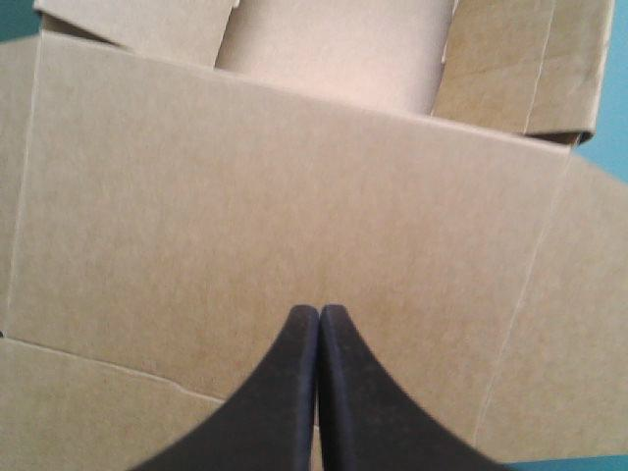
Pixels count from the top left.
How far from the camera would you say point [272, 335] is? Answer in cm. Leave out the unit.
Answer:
20.6
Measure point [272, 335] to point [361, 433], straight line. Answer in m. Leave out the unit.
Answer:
0.142
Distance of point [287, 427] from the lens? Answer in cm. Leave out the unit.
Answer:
6.9
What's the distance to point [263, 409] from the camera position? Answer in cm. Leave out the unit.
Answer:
7.4
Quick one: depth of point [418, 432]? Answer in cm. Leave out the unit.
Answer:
6.9
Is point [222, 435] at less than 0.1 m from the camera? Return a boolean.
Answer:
True
